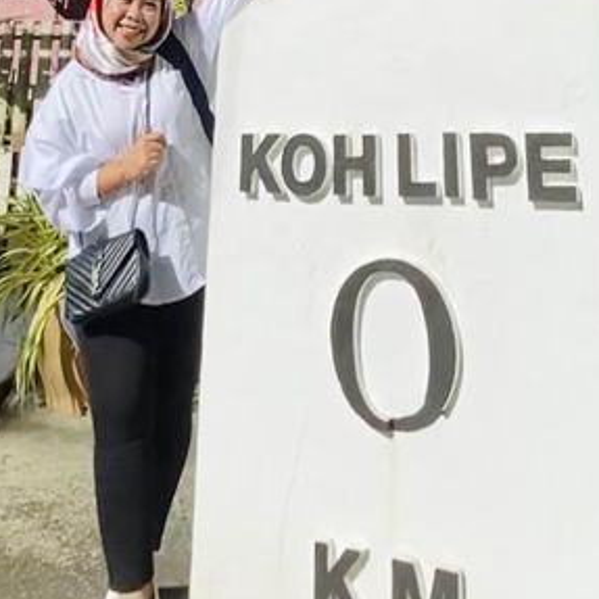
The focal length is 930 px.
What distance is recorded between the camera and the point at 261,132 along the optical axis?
180 cm

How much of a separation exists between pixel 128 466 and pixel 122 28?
95 centimetres

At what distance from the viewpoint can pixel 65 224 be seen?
6.52 feet

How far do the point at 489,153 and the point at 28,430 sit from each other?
8.28ft

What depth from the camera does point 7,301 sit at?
14.3 feet

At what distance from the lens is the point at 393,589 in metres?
1.69

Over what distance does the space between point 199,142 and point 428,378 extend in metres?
0.79

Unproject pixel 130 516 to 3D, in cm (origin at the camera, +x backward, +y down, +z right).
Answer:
(-199, 46, -36)

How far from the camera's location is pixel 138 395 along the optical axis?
6.51 ft

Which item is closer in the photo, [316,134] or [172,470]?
[316,134]

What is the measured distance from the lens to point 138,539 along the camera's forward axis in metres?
2.00

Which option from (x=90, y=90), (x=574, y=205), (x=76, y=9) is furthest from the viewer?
(x=76, y=9)

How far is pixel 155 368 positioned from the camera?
2024 mm

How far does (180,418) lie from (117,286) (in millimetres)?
427

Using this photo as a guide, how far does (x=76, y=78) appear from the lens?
6.66ft

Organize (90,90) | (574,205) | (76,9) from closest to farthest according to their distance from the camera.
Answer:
1. (574,205)
2. (90,90)
3. (76,9)

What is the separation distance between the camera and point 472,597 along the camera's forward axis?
163cm

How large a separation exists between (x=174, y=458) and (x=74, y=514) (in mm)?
842

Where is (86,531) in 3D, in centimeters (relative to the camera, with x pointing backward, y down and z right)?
(-275, 68, -63)

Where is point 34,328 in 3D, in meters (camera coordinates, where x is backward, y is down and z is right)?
(-3.63, 0.11, -1.05)

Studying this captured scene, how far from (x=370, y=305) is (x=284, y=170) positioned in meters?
0.32

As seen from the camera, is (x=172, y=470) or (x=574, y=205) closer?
(x=574, y=205)

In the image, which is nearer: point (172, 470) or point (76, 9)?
point (172, 470)
